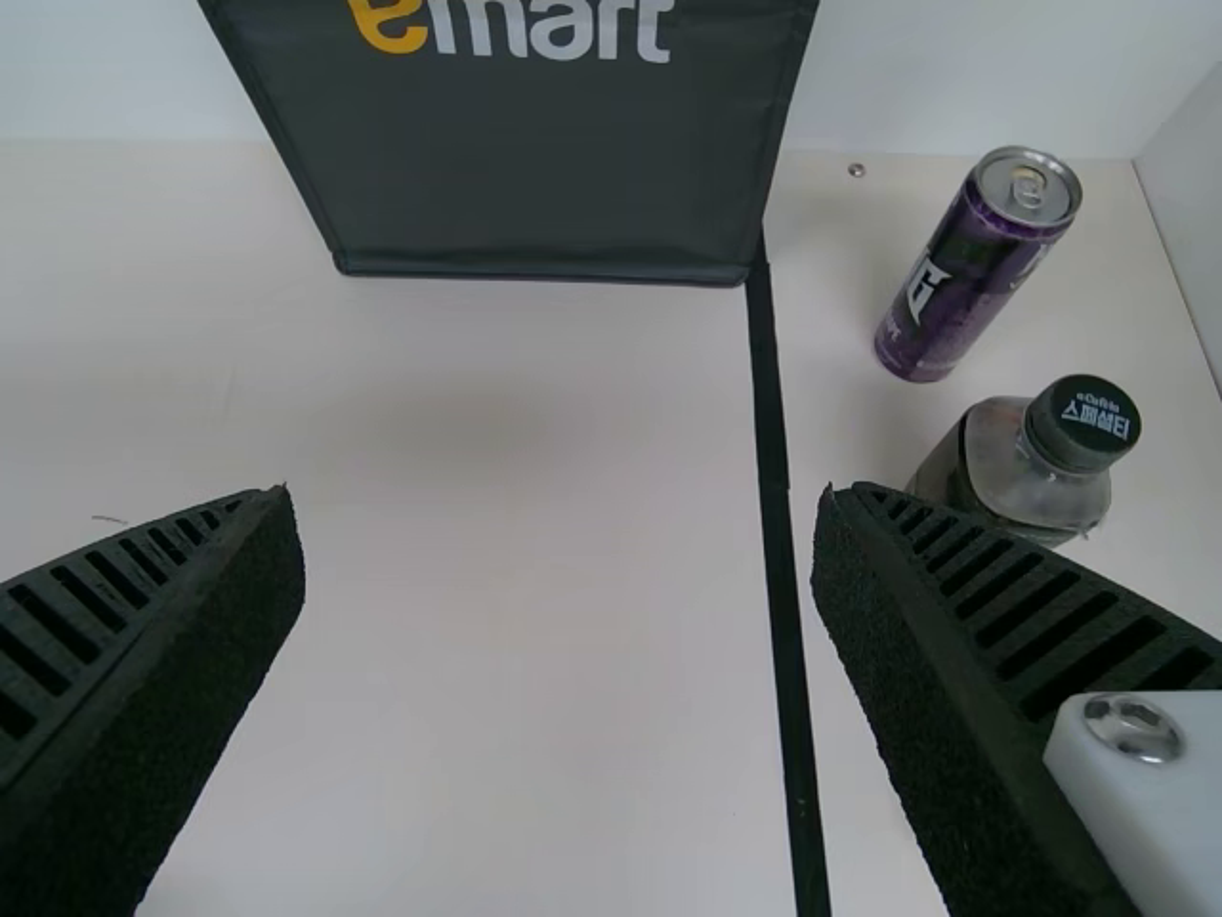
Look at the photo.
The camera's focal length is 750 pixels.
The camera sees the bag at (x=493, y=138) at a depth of 0.419 m.
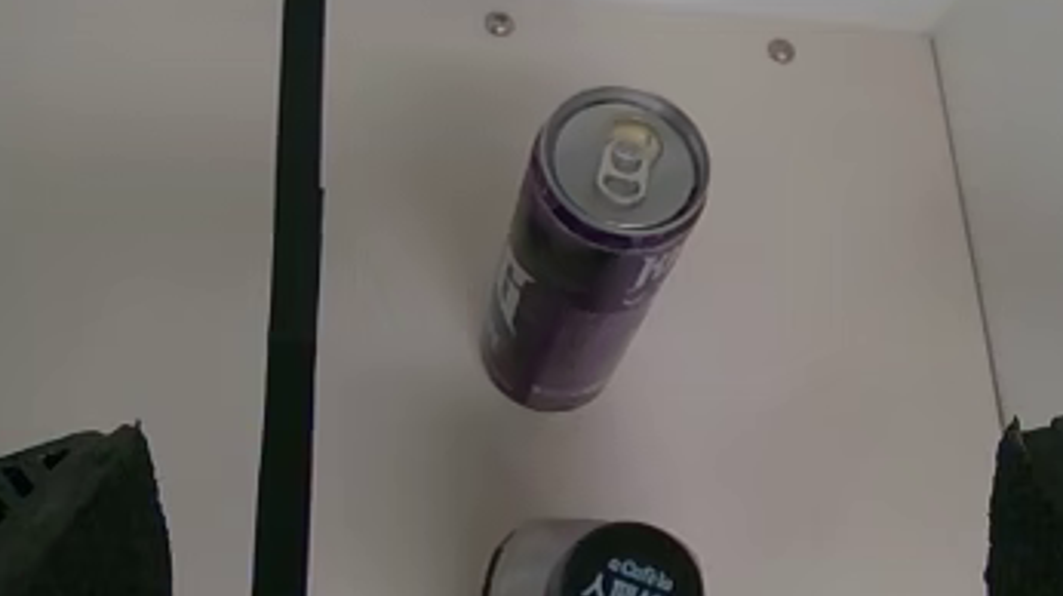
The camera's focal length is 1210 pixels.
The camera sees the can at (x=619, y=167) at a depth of 0.375 m.
